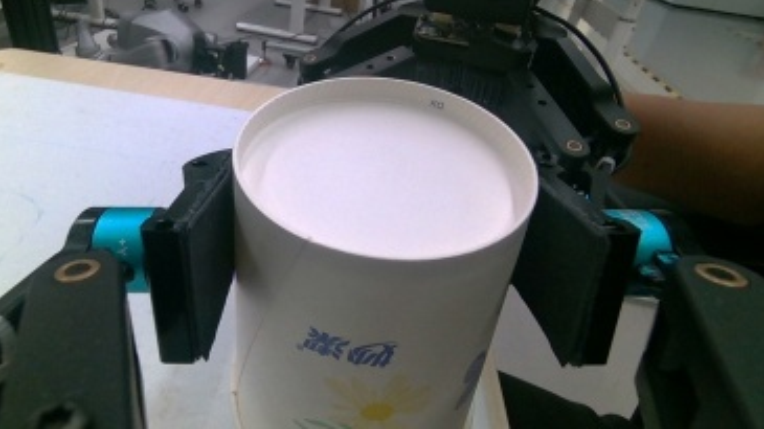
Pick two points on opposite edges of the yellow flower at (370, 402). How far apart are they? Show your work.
True span ~ 1.8 cm
Endpoints: (335, 402), (428, 402)
Span in pixels = 428 - 335 = 93 px
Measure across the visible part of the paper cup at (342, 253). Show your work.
True span ~ 5.1 cm
Endpoints: (237, 253), (515, 253)
Span in pixels = 515 - 237 = 278 px
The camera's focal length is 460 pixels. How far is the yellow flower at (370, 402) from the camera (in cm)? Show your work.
Distance from the camera = focal length * true span / span in pixels = 460 * 1.8 / 93 = 8.9 cm
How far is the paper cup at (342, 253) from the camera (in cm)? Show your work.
Distance from the camera = focal length * true span / span in pixels = 460 * 5.1 / 278 = 8.4 cm
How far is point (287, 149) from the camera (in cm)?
9.3
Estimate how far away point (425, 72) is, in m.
0.190
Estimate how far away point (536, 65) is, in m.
0.188
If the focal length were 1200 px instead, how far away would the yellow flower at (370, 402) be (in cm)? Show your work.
Distance from the camera = focal length * true span / span in pixels = 1200 * 1.8 / 93 = 23.2 cm
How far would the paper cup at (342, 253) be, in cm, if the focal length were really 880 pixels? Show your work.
Distance from the camera = focal length * true span / span in pixels = 880 * 5.1 / 278 = 16.1 cm
